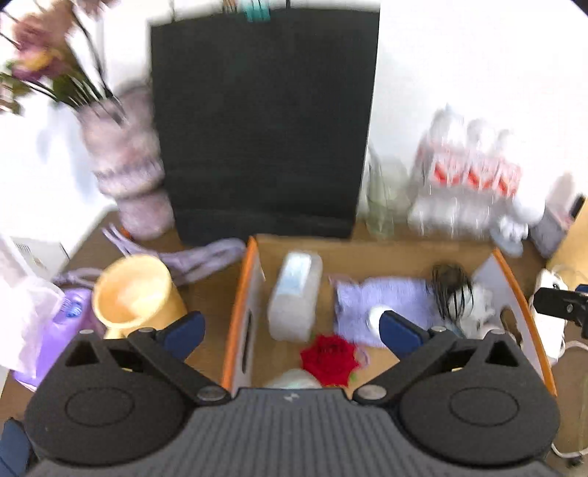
(1) between the surface at <214, 367> and the surface at <508, 240> which is further from camera
Use a full sentence.
Solution: Depth comparison of the surface at <214, 367> and the surface at <508, 240>: the farther is the surface at <508, 240>.
(2) between the surface at <465, 97> and the surface at <516, 305> which is further from camera
Use a full sentence.
Solution: Depth comparison of the surface at <465, 97> and the surface at <516, 305>: the farther is the surface at <465, 97>.
(3) Distance of the surface at <119, 42> from the lens? Use a full sentence.
Solution: By my estimate, the surface at <119, 42> is 11.0 in from the camera.
(4) Give me the range from the camera to the surface at <286, 152>. Use a full sentence.
Solution: The z-distance from the camera to the surface at <286, 152> is 11.9 in.
(5) distance camera the surface at <440, 66>
Use a full sentence.
Solution: Relative to the camera, the surface at <440, 66> sits at a depth of 11.4 in.
(6) how far is the surface at <516, 305> from the surface at <440, 66> in real life
Use a full sentence.
Solution: The Euclidean distance from the surface at <440, 66> to the surface at <516, 305> measures 13.3 in.
(7) What's the spatial distance between the surface at <286, 152> and the surface at <465, 97>? Use a full sentence.
Solution: In the real scene, the surface at <286, 152> and the surface at <465, 97> are separated by 11.6 in, point to point.
